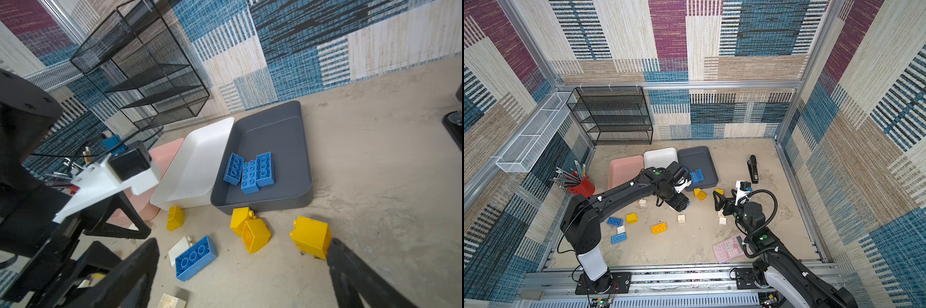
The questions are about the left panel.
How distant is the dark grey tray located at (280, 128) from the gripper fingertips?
roughly 15.1 inches

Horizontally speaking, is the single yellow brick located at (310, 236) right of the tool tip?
yep

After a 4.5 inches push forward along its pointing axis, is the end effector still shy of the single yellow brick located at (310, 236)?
nope

